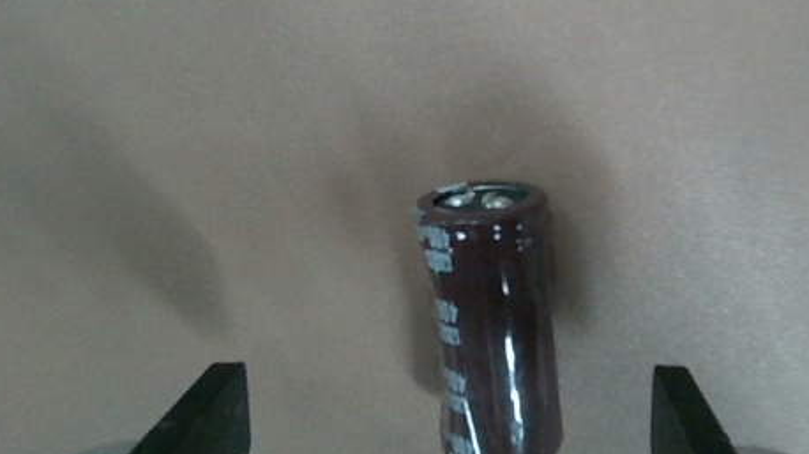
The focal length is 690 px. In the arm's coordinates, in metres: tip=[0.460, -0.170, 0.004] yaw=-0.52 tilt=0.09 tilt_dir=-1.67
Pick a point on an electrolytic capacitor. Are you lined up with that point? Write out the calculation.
Electrolytic capacitor: pixel (488, 322)
Where the gripper would land: (450, 402)
Error right in the image ≈ 0.010 m
Error up in the image ≈ 0.027 m
Image right, in the arm's axes = (cos(yaw), sin(yaw)) = (cos(-0.52), sin(-0.52)) = (0.868, -0.497)
Image up, in the arm's axes = (-sin(yaw), cos(yaw)) = (0.497, 0.868)
Move = error right × image right + error up × image up = 0.010 × (0.868, -0.497) + 0.027 × (0.497, 0.868) = (0.022, 0.018) m
Target = tip + move = (0.460, -0.170) + (0.022, 0.018) = (0.482, -0.152) m
Distance to move = √(0.022² + 0.018²) = 0.028 m
Lined up (within 0.02 m)? 0.028 ≥ 0.02, so no
